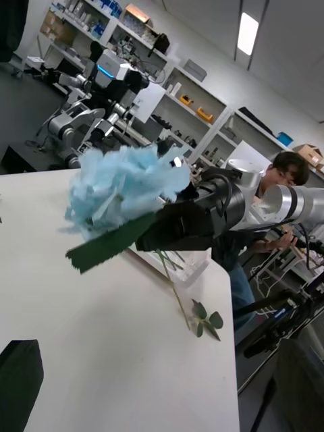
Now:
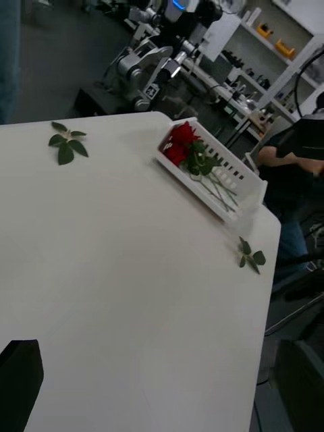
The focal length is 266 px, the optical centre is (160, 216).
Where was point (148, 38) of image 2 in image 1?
[79, 101]
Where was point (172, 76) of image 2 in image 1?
[106, 135]
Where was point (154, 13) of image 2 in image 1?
[85, 79]
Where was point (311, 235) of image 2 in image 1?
[253, 279]
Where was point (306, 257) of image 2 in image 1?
[255, 305]
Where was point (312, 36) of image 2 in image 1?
[225, 106]
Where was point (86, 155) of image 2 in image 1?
[0, 221]
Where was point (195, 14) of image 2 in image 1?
[124, 82]
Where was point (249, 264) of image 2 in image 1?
[207, 331]
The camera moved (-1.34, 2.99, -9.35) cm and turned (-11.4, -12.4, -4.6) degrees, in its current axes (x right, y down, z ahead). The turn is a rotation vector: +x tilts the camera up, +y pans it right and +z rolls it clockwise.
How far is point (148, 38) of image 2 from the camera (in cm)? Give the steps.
Match in image 1: (79, 101)
Lens distortion: small
Without the rotation = (79, 101) rotated by (11.4, 12.4, 4.6) degrees = (146, 33)
Parallax in y = 33 - 38 = -5 px, too small to triangulate
Depth: about 210.2 cm
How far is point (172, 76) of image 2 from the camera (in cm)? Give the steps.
Match in image 1: (106, 135)
Lens distortion: small
Without the rotation = (106, 135) rotated by (11.4, 12.4, 4.6) degrees = (172, 72)
Parallax in y = 72 - 76 = -4 px, too small to triangulate
Depth: about 202.1 cm
